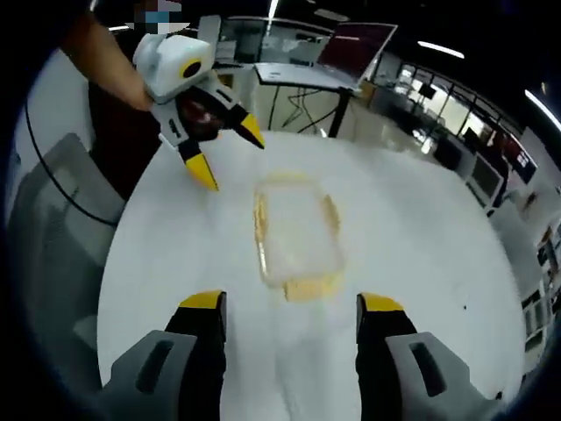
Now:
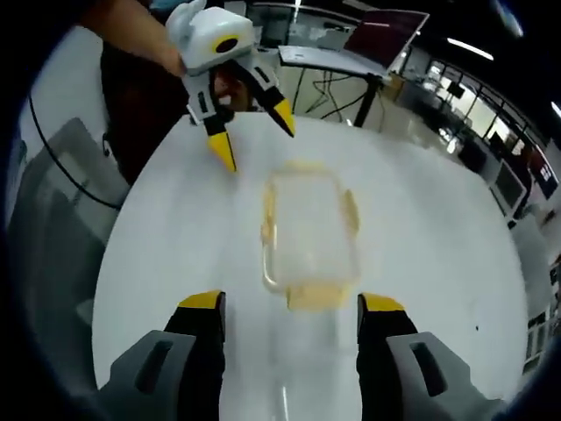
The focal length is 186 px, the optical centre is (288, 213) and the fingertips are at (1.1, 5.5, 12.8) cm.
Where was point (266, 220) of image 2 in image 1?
[259, 223]
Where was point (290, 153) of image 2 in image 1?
[271, 166]
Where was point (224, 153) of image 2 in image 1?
[204, 174]
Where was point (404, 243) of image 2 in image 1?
[384, 239]
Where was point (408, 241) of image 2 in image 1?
[387, 237]
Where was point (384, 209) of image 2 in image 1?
[362, 210]
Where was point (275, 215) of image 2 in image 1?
[268, 217]
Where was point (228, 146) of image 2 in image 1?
[206, 166]
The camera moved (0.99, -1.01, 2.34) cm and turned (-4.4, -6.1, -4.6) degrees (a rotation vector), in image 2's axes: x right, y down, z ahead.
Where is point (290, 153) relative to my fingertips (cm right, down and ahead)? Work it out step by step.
Match in image 1: (271, 166)
Lens distortion: small
Corrected for the turn = (271, 166) rotated by (4.4, 6.1, 4.6) degrees = (295, 150)
Parallax in x = 295 − 290 = 5 px, too small to triangulate
Depth ≈ 30.4 cm
Right of the camera ≈ 0.4 cm
Down from the camera ≈ -10.2 cm
From the fingertips = (right, down, depth) − fingertips = (0.4, -10.2, 30.4) − (1.1, 5.5, 12.8) = (-0.7, -15.7, 17.6) cm
Between the fingers? no
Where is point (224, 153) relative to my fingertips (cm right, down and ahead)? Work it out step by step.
Match in image 1: (204, 174)
Lens distortion: too large to triangulate
Depth ≈ 18.8 cm
Right of the camera ≈ -6.9 cm
Down from the camera ≈ -6.5 cm
From the fingertips = (right, down, depth) − fingertips = (-6.9, -6.5, 18.8) − (1.1, 5.5, 12.8) = (-8.0, -12.0, 6.0) cm
Between the fingers? no
